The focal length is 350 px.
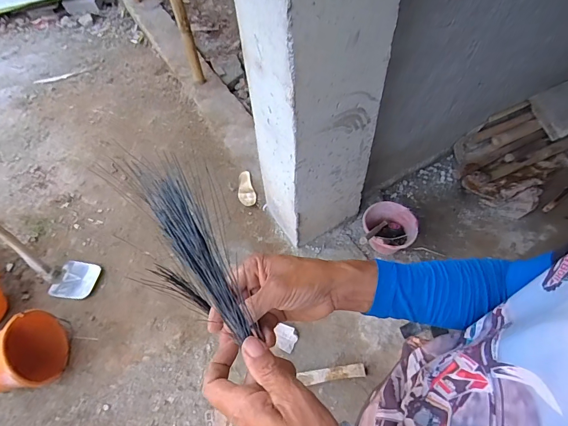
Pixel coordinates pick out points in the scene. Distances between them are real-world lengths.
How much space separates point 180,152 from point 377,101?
1312 mm

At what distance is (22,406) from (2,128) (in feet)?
5.93

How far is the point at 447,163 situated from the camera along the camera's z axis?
191.3 centimetres

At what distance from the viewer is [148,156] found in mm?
2079

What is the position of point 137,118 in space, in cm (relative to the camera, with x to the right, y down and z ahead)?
(-91.3, -59.4, 228.6)

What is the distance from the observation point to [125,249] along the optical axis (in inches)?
66.36

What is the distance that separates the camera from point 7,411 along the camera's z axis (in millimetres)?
1315

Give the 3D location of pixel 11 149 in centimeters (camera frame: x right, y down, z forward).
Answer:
(-158.1, -37.1, 218.0)

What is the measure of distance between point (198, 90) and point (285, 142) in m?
1.46

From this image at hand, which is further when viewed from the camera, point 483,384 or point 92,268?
point 92,268

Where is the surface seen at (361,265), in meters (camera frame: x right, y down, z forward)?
(0.086, 0.057, 0.385)

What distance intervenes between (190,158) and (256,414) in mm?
1902

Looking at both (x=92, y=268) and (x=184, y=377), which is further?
(x=92, y=268)

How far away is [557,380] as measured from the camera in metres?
0.24

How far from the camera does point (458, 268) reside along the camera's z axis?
1.363 ft

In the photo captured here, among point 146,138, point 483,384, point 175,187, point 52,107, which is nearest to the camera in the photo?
point 483,384

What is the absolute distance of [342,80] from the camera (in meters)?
1.01

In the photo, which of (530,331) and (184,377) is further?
(184,377)

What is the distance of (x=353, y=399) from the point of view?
1.29 m

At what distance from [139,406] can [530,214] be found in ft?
6.34

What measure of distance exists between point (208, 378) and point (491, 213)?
179.2 centimetres

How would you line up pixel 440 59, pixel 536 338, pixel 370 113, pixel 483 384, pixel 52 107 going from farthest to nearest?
pixel 52 107 → pixel 440 59 → pixel 370 113 → pixel 483 384 → pixel 536 338

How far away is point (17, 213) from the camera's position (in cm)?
181.0
